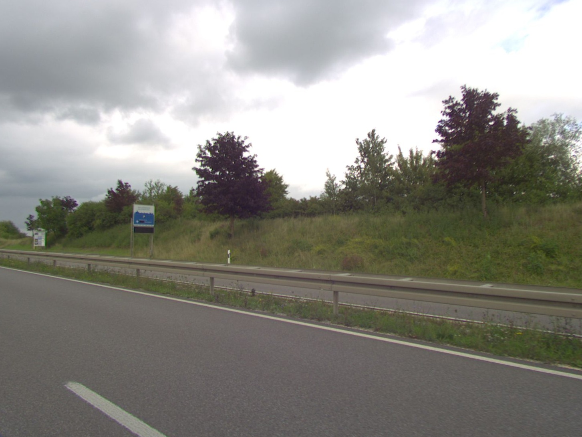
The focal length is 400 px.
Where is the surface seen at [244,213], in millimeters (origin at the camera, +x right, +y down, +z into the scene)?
(-4020, -445, 34871)

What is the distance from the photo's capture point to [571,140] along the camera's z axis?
87.0ft

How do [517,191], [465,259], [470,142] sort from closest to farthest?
[465,259] → [470,142] → [517,191]

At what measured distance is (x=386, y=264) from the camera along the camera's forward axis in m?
21.6

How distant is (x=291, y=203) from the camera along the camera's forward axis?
42.7 m

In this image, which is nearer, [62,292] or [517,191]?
[62,292]

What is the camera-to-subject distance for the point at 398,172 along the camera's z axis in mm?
32186

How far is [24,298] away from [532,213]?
2271cm

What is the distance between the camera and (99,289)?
11468mm

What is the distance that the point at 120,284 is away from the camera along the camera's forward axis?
12.6 meters

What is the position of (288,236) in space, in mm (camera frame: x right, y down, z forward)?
(-209, 1301, 29845)

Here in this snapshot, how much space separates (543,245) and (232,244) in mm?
23195

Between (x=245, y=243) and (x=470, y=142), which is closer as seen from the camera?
(x=470, y=142)

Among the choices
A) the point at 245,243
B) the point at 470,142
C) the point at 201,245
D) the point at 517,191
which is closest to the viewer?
the point at 470,142

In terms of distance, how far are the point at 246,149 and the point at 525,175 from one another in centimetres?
2131

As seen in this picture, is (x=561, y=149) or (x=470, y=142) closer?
(x=470, y=142)

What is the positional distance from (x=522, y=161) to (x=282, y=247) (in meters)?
16.9

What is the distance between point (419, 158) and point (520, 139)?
1313 cm

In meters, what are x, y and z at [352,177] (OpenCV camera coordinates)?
(5.40, -3.56, 35.25)

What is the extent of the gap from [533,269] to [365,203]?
16461 mm

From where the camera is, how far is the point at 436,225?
931 inches

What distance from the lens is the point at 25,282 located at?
13.5m

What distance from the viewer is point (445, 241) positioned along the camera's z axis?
21.2m
